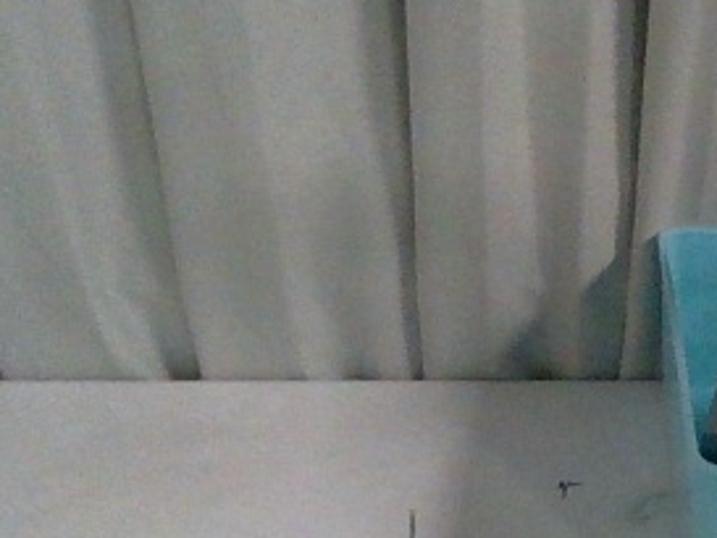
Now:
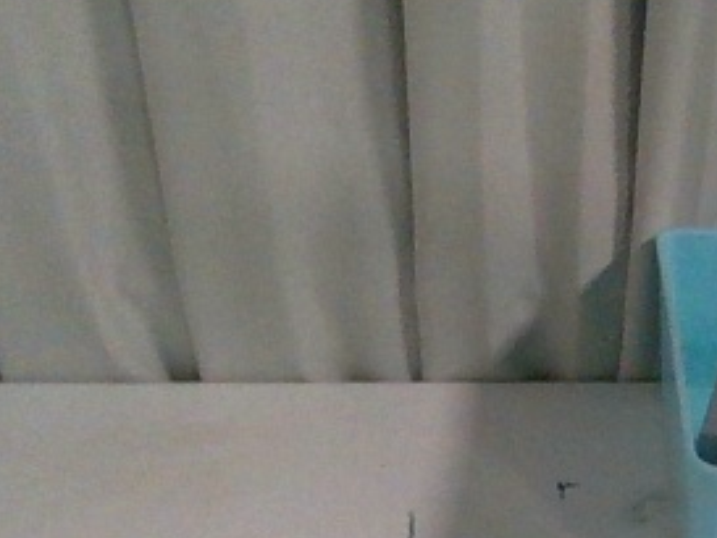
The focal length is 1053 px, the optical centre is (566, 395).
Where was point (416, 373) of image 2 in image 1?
[417, 371]
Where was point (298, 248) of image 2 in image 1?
[299, 246]
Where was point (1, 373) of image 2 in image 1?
[1, 371]
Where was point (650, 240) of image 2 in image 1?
[652, 238]
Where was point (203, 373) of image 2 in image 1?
[204, 371]
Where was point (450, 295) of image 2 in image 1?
[451, 294]
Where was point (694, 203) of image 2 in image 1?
[696, 202]
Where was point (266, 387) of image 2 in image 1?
[267, 385]
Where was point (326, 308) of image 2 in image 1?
[327, 307]
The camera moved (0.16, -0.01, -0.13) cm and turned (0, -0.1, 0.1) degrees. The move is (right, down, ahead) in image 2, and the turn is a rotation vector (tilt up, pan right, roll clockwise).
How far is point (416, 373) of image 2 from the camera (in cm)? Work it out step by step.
Match in image 1: (417, 371)
Lens distortion: small
With the camera's turn undone = (417, 371) rotated by (0, 0.1, -0.1) degrees = (419, 371)
Parallax in x = 419 - 416 = 3 px, too small to triangulate
Estimated depth ~ 64.8 cm
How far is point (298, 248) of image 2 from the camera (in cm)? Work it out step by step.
Match in image 1: (299, 246)
Lens distortion: small
With the camera's turn undone = (299, 246) rotated by (0, 0.1, -0.1) degrees = (301, 247)
Parallax in x = 301 - 298 = 3 px, too small to triangulate
Estimated depth ~ 59.3 cm
